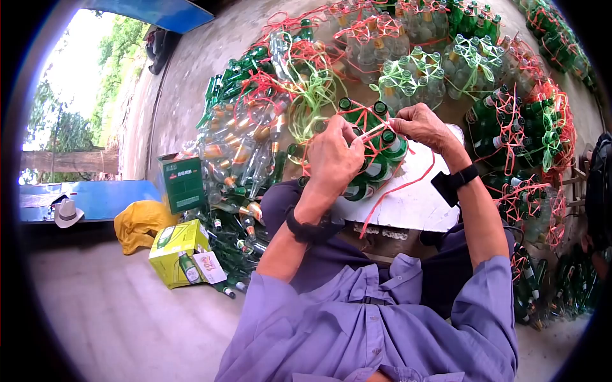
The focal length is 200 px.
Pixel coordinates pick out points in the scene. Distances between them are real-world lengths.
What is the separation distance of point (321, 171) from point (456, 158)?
22.5cm

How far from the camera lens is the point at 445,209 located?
50.3 centimetres

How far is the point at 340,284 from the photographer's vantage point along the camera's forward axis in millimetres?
434

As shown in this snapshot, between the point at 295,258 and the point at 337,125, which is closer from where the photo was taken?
the point at 337,125

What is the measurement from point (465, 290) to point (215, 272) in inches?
36.00

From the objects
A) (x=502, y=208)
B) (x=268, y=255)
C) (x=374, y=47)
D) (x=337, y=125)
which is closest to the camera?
(x=337, y=125)

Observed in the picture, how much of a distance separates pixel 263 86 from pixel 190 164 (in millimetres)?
526

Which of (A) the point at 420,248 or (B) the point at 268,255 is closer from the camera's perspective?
(B) the point at 268,255

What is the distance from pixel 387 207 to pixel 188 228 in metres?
0.931

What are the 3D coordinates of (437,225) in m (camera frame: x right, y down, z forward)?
(0.356, 0.103, 0.513)

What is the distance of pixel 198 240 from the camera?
794mm

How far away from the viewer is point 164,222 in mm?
1086

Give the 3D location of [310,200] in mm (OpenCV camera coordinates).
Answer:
(-13, 13, 296)

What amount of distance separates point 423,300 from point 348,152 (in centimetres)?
37.0

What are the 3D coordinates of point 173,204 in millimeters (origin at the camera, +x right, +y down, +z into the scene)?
(-724, 68, 782)

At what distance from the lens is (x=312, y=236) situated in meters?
0.310

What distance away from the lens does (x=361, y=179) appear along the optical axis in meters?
0.431

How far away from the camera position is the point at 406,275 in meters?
0.402

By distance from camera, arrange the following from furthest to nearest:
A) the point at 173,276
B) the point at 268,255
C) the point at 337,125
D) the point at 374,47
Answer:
the point at 173,276 > the point at 374,47 > the point at 268,255 > the point at 337,125

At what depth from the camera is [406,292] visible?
38.0 centimetres

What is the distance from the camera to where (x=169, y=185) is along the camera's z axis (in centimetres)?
74.5

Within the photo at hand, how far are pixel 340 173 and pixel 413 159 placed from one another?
371 millimetres

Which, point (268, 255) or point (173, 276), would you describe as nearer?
point (268, 255)
